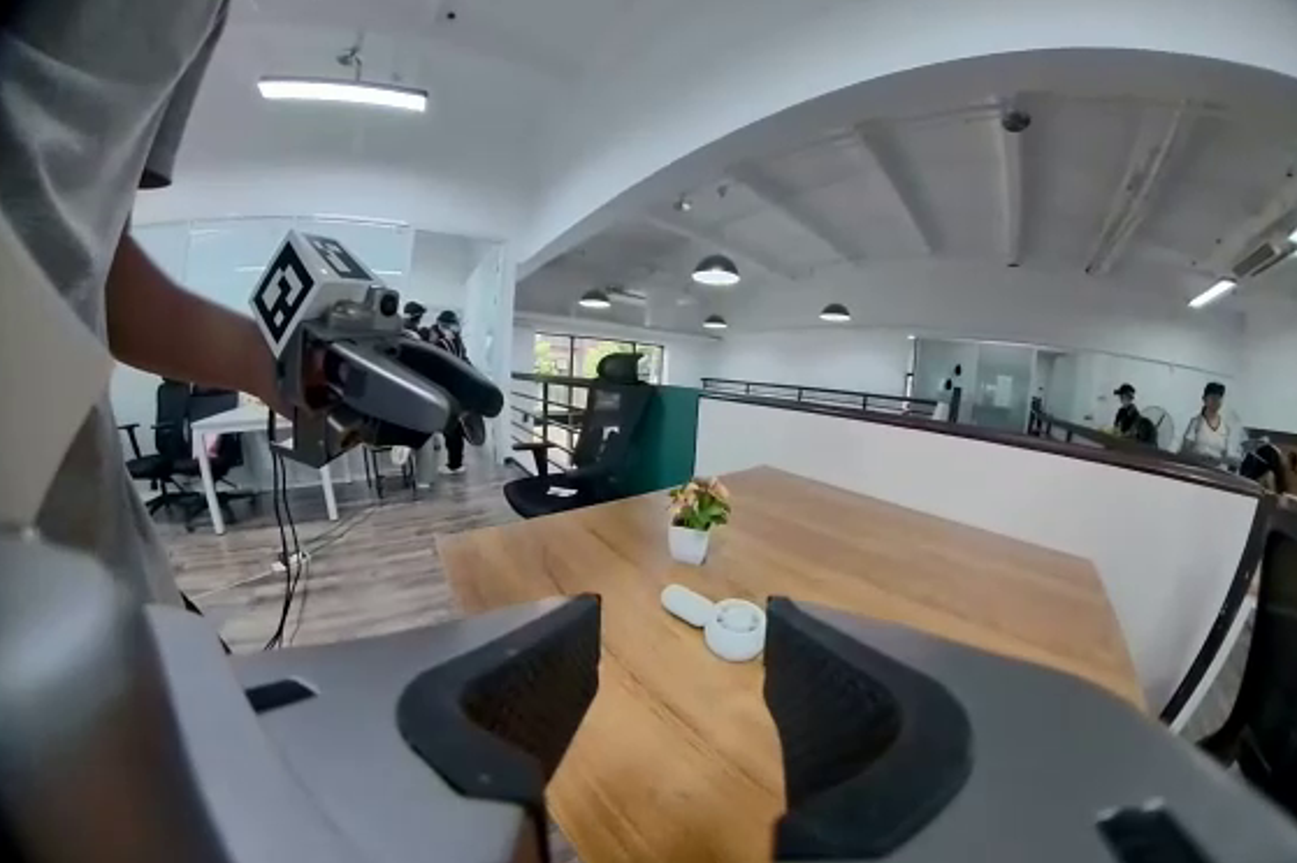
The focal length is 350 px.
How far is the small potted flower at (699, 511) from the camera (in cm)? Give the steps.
Actual size ≈ 14.0 cm
Edge pixels: (699, 479), (699, 562)
Apparent size = 562 - 479 = 83 px
Distance = focal length · actual size / apparent size = 350 · 14.0 / 83 = 59.0 cm
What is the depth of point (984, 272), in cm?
433.9
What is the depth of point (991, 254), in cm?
420.8
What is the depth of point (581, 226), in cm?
237.7
